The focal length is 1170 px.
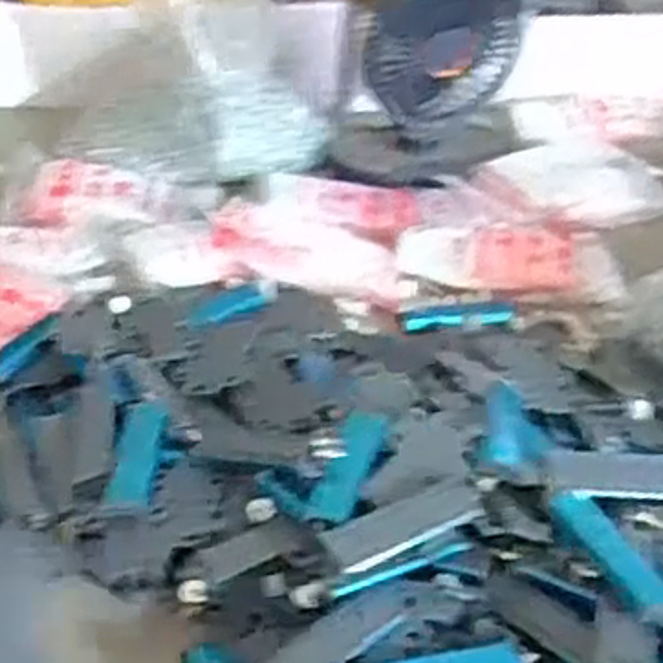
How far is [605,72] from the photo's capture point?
43.10 inches

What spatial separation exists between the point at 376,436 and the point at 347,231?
28.5cm

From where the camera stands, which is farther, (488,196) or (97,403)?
(488,196)

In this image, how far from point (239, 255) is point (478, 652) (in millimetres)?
366

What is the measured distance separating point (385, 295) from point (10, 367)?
261mm

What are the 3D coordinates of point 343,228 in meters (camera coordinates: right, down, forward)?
(0.007, -0.073, 0.846)

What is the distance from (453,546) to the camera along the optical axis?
55.0 cm

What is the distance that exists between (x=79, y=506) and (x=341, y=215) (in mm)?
347

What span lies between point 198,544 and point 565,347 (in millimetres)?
303

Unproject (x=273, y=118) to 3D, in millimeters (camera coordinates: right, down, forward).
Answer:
(-46, -165, 924)

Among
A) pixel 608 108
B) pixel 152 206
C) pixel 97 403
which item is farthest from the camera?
pixel 608 108

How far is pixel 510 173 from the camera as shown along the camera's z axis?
3.148 feet

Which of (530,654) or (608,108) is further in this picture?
(608,108)

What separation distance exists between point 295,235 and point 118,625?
1.169ft

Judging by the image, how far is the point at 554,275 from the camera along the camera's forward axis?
807mm

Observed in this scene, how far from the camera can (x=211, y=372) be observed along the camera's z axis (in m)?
0.678

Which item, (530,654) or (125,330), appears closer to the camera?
(530,654)

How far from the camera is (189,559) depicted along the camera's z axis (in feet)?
1.797

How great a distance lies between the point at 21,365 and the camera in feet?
2.209

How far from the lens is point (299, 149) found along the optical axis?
0.924 metres

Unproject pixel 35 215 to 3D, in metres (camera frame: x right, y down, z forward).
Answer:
(-0.217, -0.085, 0.848)

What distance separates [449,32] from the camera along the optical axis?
0.903 metres

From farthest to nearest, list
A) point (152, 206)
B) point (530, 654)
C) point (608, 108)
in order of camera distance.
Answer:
point (608, 108)
point (152, 206)
point (530, 654)
